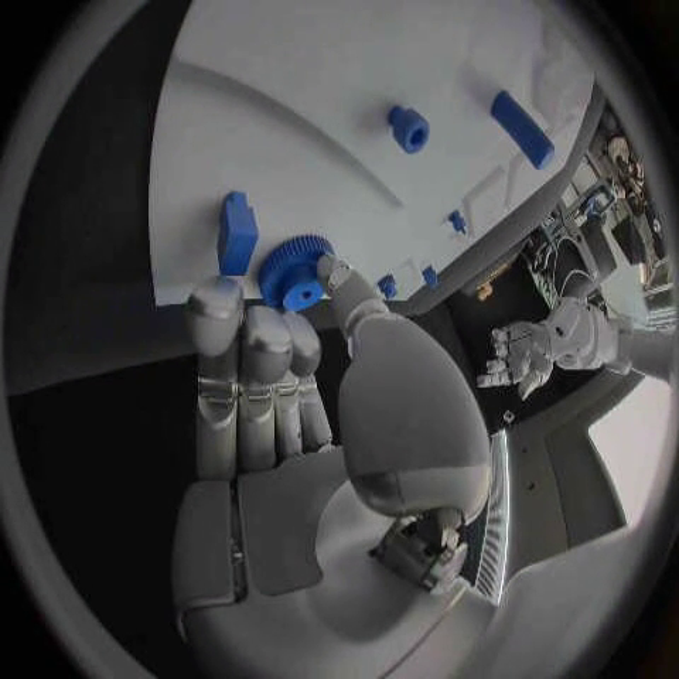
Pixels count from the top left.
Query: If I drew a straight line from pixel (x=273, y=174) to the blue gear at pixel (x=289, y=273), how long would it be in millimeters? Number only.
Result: 53
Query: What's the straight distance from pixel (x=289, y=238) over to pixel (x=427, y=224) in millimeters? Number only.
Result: 136
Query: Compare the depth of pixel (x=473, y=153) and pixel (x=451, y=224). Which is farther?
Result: pixel (x=451, y=224)
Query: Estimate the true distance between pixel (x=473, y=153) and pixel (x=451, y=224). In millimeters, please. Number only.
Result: 91
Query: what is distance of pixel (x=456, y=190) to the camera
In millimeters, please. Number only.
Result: 128
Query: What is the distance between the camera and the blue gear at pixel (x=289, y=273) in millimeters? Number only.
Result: 119
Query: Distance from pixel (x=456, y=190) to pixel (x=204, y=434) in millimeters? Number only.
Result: 225
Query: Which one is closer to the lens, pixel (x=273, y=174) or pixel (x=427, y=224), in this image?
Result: pixel (x=273, y=174)
